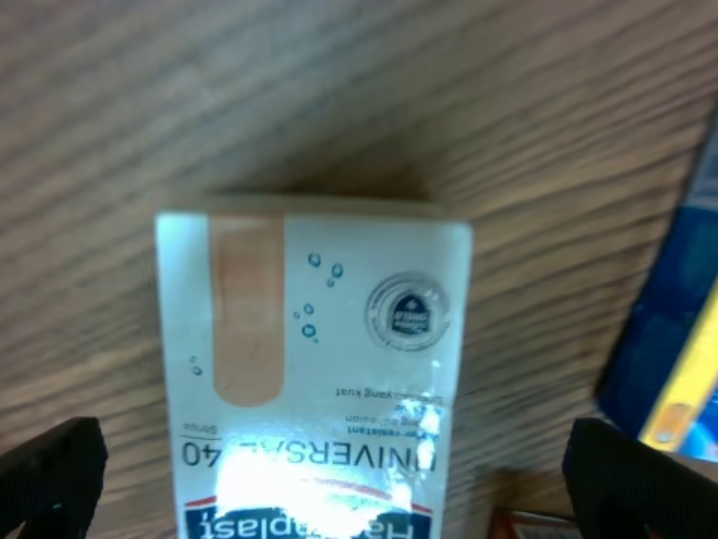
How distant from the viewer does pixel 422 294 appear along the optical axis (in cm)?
12.6

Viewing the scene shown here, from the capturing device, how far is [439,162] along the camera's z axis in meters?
0.155

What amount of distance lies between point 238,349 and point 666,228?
144 mm

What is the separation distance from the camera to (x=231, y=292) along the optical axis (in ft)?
0.407

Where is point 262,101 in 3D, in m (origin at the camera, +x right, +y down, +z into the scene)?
(-0.029, -0.051, 0.145)

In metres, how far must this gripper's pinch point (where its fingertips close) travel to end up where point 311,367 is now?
0.037

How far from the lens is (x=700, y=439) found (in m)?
0.156

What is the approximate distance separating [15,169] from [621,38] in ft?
0.622

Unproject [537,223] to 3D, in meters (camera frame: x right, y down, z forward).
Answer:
(0.058, -0.015, 0.163)

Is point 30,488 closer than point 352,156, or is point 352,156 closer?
point 30,488

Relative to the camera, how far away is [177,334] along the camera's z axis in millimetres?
126

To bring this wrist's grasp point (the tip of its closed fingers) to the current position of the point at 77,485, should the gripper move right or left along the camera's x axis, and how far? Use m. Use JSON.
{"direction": "left", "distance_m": 0.044}

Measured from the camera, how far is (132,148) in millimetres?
145

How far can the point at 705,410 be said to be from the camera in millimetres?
153

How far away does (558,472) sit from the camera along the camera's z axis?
19.0 cm

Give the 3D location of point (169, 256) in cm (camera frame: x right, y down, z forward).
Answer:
(-4.8, -0.3, 12.1)

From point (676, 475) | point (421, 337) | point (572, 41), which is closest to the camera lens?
point (676, 475)

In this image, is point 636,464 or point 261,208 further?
point 261,208

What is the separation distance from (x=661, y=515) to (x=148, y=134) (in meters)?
0.150

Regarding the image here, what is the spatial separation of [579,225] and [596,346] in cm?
4.5

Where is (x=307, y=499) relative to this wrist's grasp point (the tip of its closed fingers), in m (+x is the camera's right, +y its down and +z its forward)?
(-0.009, 0.033, 0.046)

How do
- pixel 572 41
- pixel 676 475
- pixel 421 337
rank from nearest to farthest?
pixel 676 475 < pixel 421 337 < pixel 572 41

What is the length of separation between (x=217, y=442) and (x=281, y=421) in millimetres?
19

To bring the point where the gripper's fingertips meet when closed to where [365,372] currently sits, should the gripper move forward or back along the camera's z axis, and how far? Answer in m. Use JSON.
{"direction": "forward", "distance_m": 0.036}

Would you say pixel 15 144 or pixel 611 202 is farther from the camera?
pixel 611 202

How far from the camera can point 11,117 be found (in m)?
0.139

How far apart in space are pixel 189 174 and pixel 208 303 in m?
0.047
